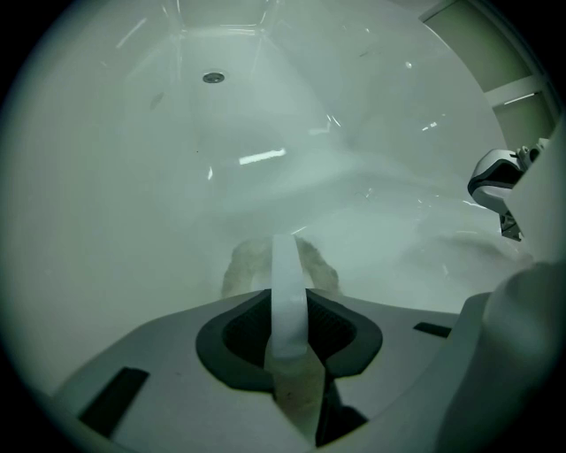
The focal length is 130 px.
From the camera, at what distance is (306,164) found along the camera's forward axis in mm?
325

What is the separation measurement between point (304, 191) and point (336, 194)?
9.8 centimetres

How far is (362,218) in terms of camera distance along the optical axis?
324 millimetres

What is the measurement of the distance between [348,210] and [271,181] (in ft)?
0.703

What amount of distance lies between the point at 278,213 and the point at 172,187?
0.216 metres

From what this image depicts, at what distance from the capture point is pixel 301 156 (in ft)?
1.057

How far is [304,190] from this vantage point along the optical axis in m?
0.312

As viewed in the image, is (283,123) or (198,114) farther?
(283,123)

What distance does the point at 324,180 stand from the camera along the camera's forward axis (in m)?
0.338

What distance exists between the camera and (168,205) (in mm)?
199

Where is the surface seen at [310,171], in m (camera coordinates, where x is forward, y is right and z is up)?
(0.327, 0.071, 0.141)

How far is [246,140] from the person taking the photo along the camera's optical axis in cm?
26.9

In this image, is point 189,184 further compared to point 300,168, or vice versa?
point 300,168

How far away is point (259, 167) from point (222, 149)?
8.8 centimetres

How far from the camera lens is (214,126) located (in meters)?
0.240

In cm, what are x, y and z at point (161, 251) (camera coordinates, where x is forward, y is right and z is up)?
(18.0, -20.8, -4.5)
